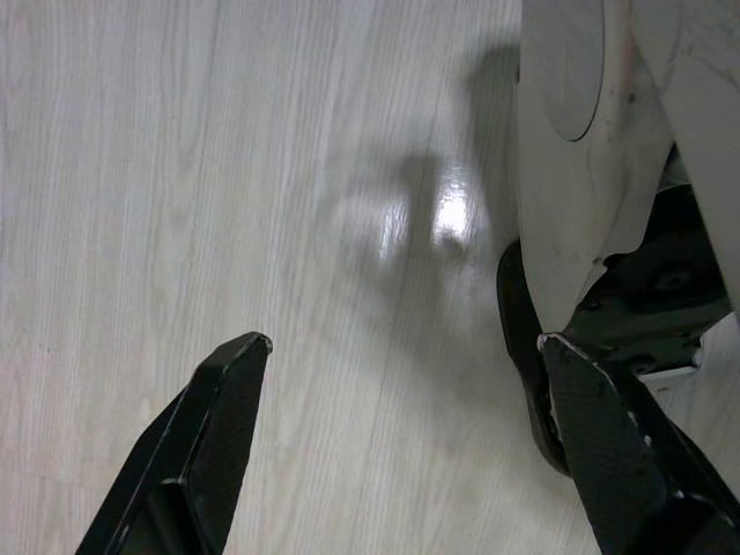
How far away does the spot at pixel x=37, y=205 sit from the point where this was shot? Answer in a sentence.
Along the camera's viewing axis, the spot at pixel x=37, y=205 is 16.3 inches out.
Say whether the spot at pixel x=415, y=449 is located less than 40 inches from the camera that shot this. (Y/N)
Y.
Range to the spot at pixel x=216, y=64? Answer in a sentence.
Judging by eye, the spot at pixel x=216, y=64 is 15.0 inches from the camera.
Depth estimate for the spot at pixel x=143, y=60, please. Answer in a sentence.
From the lens, the spot at pixel x=143, y=60 is about 15.3 inches away.
